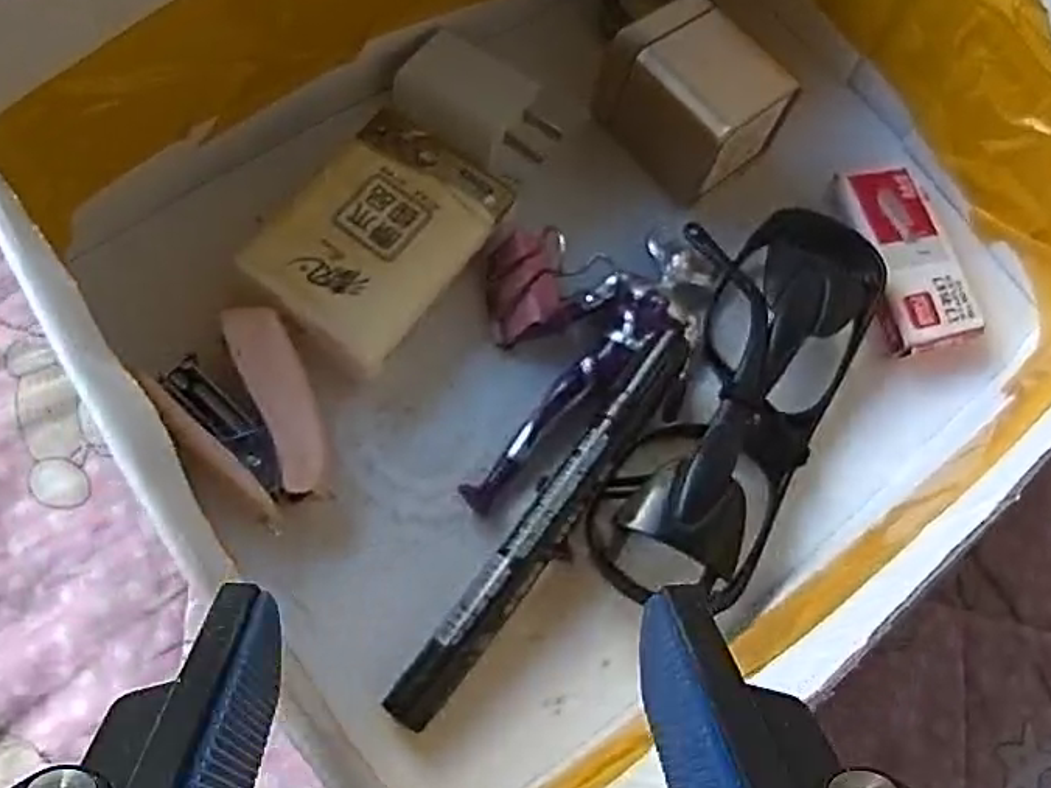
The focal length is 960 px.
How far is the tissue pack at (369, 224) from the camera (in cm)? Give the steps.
True size ≈ 5.4 cm
Edges: (316, 174), (443, 293)
Size in the image = √((443 - 316)² + (293 - 174)²) = 174 px
Distance = focal length × true size / size in the image = 960 × 5.4 / 174 = 29.8 cm
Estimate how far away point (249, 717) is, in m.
0.102
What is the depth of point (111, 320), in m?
0.293
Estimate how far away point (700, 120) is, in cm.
28.9
